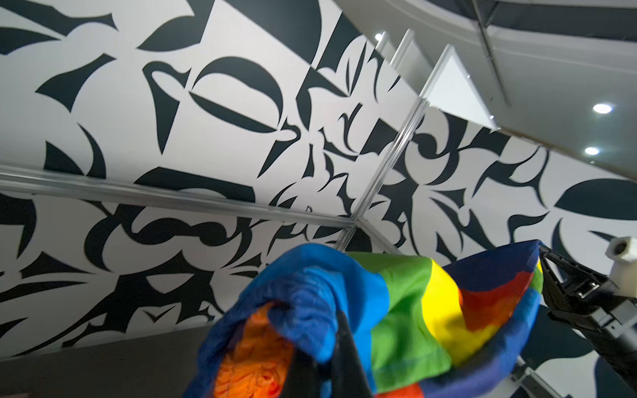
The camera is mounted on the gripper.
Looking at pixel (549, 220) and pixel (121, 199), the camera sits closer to pixel (121, 199).
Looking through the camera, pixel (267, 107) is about 23.7 inches away.
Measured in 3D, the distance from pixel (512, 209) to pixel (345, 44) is 24.0 inches.
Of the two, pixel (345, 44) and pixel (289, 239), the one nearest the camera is pixel (345, 44).
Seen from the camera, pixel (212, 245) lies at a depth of 28.6 inches.
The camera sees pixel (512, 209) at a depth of 26.4 inches.
